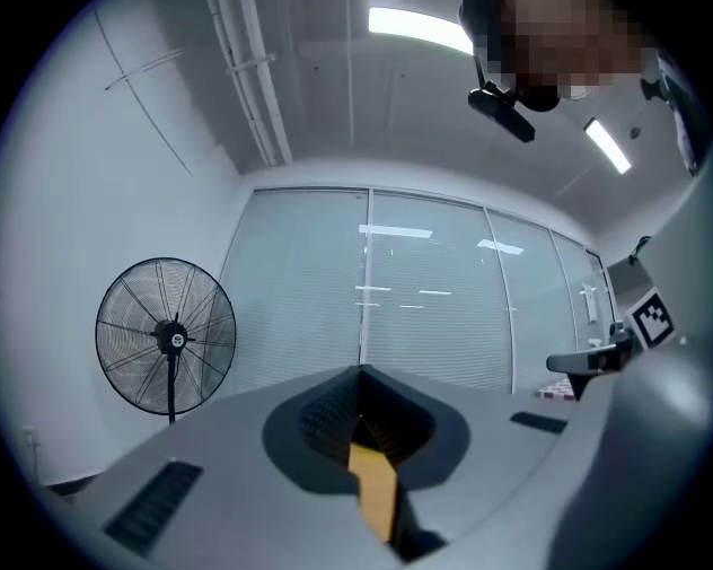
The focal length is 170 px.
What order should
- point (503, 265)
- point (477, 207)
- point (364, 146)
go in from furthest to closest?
point (364, 146)
point (477, 207)
point (503, 265)

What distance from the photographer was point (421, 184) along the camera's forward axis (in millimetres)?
1335

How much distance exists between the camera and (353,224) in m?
1.193

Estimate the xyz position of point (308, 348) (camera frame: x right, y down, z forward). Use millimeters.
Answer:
(-279, 368, 937)

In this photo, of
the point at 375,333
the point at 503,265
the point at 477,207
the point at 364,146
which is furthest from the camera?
the point at 364,146

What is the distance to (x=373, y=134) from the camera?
5.100 ft

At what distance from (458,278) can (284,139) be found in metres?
1.779

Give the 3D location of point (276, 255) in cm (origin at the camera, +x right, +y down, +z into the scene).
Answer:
(-55.0, -20.4, 110.9)

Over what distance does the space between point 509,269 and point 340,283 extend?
1362 mm

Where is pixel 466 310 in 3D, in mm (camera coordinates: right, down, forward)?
(735, 173, 1017)

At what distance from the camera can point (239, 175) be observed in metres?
1.289

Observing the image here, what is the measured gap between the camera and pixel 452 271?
109.8 centimetres

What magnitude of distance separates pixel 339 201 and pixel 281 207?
46.7 cm

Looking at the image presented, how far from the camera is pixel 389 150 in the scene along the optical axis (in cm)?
147.9

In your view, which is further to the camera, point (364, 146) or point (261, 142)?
point (364, 146)

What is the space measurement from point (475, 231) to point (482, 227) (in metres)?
0.114

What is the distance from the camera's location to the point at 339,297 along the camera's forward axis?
1031 mm

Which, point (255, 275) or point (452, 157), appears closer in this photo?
point (255, 275)

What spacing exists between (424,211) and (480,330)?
0.975 m

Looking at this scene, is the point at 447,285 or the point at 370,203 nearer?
the point at 447,285

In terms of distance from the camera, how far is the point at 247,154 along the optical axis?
4.251 ft

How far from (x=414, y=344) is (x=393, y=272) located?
47.0 cm

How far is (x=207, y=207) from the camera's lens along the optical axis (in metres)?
0.946
